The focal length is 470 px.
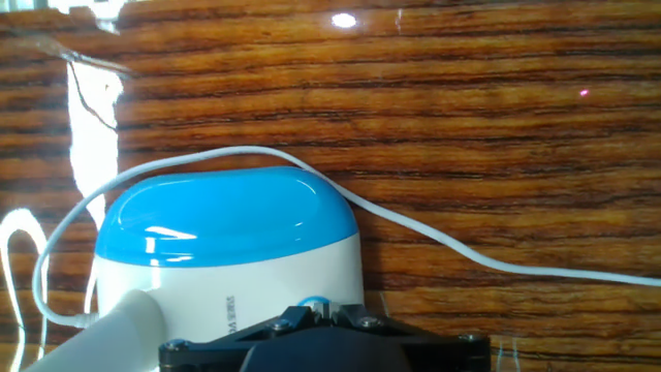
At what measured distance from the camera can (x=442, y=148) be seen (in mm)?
279

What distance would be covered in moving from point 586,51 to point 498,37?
50 millimetres

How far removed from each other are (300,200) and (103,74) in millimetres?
149

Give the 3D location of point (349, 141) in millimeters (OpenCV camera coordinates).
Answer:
(10, -25, 282)

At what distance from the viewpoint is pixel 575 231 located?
27.5 centimetres

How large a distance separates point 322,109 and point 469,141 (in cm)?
9.0

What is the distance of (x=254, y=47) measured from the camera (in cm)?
28.4

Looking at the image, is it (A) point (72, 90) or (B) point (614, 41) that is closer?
(B) point (614, 41)

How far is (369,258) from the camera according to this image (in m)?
0.284

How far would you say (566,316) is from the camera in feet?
0.907

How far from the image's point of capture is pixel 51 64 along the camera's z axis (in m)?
0.293

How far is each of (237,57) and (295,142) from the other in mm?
63

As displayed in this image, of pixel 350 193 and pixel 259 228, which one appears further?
pixel 350 193

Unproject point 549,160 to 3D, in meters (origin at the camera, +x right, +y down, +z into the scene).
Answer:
(0.126, -0.012, 0.274)

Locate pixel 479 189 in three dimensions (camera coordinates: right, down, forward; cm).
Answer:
(8.7, 0.5, 27.9)

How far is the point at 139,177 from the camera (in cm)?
29.0

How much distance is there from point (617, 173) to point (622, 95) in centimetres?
4.5

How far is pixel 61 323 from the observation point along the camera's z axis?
0.271 meters

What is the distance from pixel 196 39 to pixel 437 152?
161 millimetres

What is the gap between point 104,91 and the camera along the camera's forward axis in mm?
291
